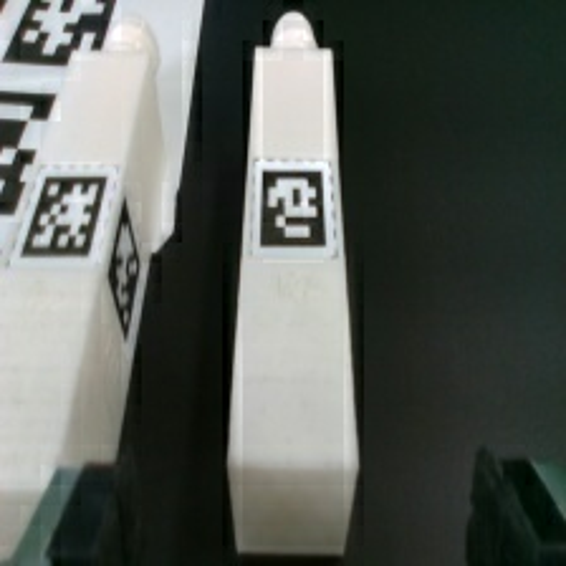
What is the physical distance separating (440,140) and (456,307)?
57 mm

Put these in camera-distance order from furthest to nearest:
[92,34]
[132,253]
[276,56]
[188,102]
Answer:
[92,34]
[188,102]
[276,56]
[132,253]

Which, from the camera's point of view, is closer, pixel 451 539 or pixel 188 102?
pixel 451 539

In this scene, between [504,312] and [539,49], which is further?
[539,49]

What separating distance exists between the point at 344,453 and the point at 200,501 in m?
0.051

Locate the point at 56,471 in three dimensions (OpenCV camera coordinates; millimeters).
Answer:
(-49, 23, 86)

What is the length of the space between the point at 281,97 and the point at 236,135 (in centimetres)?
4.5

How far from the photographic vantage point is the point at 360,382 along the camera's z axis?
0.450 ft

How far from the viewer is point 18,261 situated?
4.50 inches

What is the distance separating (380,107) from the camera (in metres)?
0.196

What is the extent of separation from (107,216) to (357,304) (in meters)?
0.087

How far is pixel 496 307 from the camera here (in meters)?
0.150

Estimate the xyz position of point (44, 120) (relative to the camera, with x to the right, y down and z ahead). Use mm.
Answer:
(-114, -42, 189)

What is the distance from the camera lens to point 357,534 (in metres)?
0.117

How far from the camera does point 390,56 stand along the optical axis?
21.4cm

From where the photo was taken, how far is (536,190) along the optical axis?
0.574 feet

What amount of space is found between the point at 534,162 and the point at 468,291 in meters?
0.062

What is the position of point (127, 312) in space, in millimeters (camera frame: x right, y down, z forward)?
(-53, 6, 133)

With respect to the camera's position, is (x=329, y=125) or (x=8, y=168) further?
(x=8, y=168)

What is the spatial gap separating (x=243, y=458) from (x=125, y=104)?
92 mm

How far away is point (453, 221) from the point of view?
167 mm

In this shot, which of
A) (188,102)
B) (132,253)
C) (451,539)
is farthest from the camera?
(188,102)

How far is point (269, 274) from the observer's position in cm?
11.2
